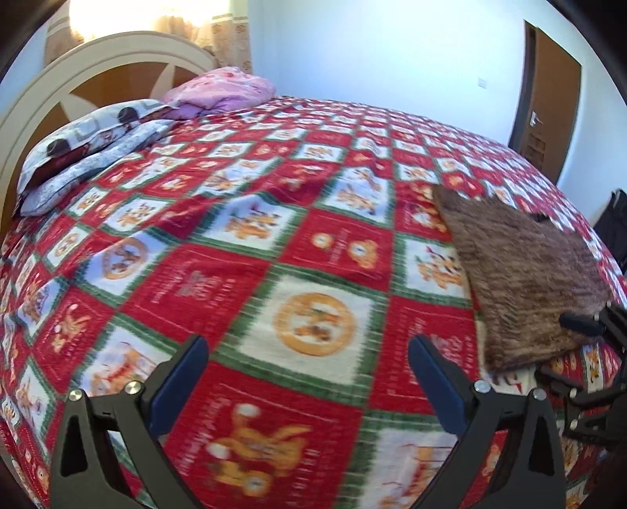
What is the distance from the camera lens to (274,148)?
1.408ft

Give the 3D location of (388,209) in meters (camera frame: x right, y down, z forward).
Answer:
(0.102, -0.072, 0.280)

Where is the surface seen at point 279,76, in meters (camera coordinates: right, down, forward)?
(-0.262, -1.824, 1.744)

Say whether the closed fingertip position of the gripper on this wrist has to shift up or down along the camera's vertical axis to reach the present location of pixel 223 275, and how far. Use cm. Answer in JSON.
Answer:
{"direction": "up", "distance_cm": 2.8}

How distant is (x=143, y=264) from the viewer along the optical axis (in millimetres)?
184

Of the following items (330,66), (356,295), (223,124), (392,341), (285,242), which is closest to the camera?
(392,341)

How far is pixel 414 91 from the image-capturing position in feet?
5.09

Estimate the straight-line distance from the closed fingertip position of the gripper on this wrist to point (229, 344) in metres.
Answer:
0.05

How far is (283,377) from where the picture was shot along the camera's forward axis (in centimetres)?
12.7

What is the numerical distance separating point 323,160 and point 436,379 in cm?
37.9

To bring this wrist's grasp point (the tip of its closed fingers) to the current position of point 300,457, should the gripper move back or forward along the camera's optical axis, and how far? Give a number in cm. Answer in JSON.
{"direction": "back", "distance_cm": 3.6}

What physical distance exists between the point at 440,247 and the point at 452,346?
124mm

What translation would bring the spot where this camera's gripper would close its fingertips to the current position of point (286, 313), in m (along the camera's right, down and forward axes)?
(-0.014, -0.003, 0.030)

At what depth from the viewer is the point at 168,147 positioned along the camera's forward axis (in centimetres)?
47.6

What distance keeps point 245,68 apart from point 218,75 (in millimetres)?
724

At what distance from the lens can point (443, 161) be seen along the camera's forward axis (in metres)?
0.44

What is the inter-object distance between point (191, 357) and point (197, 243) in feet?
0.47

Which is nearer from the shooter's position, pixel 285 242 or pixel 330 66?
pixel 285 242

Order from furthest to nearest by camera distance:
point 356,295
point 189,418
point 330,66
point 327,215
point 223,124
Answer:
point 330,66 > point 223,124 > point 327,215 > point 356,295 > point 189,418

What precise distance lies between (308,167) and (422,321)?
0.28 m

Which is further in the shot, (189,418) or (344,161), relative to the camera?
(344,161)

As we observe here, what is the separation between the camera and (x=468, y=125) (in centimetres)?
156.5

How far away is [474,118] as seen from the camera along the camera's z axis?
1493 mm

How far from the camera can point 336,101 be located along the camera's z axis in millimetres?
1088

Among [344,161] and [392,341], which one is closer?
[392,341]

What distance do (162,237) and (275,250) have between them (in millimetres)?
117

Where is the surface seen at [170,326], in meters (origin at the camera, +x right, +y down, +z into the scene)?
(-0.095, 0.041, 0.144)
